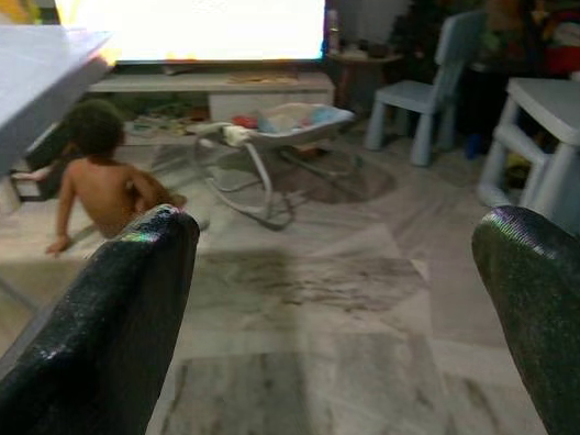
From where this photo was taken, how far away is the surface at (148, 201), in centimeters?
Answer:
145 cm.
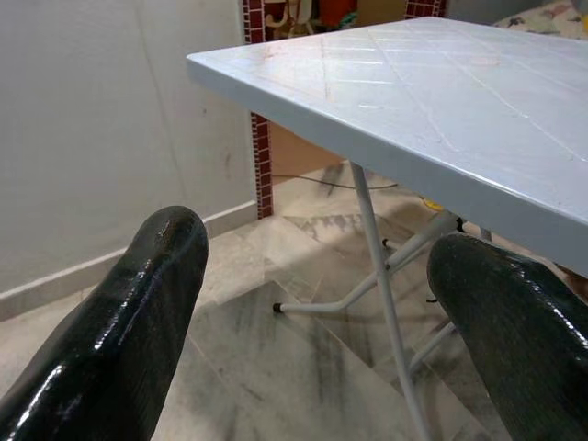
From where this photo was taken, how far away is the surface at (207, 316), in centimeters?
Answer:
111 cm.
